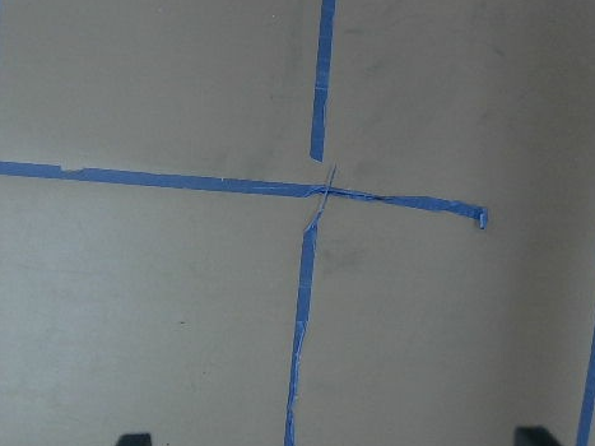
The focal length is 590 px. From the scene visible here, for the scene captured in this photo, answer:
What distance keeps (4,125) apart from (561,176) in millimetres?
419

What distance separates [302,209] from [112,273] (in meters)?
0.153

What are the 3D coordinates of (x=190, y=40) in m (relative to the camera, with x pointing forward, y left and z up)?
(0.431, 0.078, 0.133)

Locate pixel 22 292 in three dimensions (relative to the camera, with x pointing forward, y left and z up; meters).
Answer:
(0.446, 0.210, -0.053)

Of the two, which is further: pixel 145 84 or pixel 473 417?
pixel 473 417

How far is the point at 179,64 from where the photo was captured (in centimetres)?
43.3

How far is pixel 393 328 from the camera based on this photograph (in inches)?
18.26

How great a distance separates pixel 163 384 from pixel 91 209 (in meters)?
0.147

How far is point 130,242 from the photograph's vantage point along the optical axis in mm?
446

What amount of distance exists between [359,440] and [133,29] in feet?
1.181

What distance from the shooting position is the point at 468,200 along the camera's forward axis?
45.5 cm

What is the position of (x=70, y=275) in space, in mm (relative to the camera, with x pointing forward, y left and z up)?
(446, 173, -40)

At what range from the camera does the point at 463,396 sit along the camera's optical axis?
47.3 cm

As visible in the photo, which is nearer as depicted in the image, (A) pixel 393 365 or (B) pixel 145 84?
(B) pixel 145 84

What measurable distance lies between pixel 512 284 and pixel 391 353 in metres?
0.109

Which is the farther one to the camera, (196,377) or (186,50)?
(196,377)

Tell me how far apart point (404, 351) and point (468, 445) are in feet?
0.316

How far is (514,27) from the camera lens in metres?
0.442

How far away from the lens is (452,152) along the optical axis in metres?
0.450

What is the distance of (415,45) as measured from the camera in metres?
0.439

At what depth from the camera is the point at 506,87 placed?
446 millimetres
